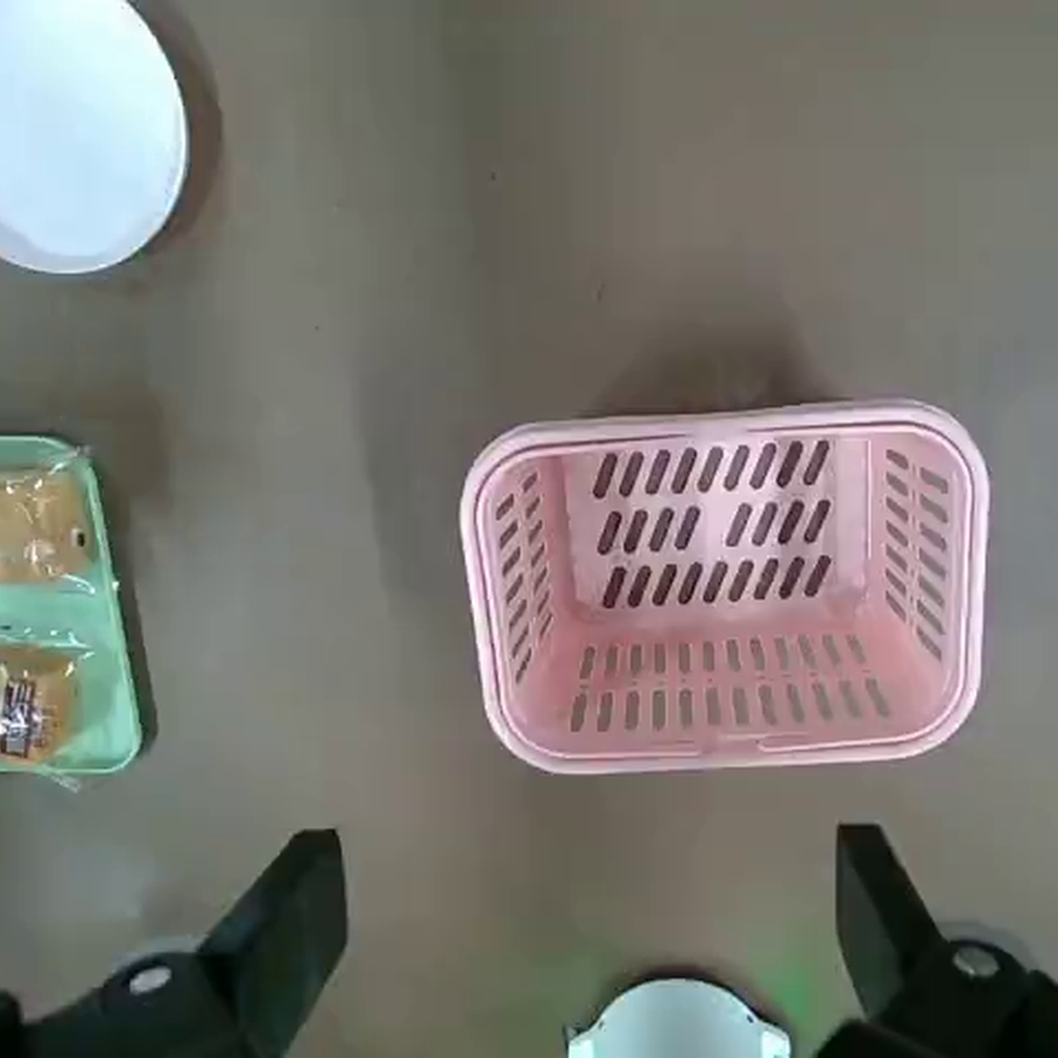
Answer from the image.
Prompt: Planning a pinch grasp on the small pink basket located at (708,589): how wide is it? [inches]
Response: Roughly 10.8 inches.

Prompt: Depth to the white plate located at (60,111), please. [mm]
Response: Roughly 538 millimetres.

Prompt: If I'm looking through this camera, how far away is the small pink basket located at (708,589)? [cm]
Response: Roughly 61.4 centimetres.

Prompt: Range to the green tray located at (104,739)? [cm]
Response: Roughly 66.7 centimetres.

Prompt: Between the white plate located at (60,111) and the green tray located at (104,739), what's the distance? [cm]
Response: Roughly 45.3 centimetres.

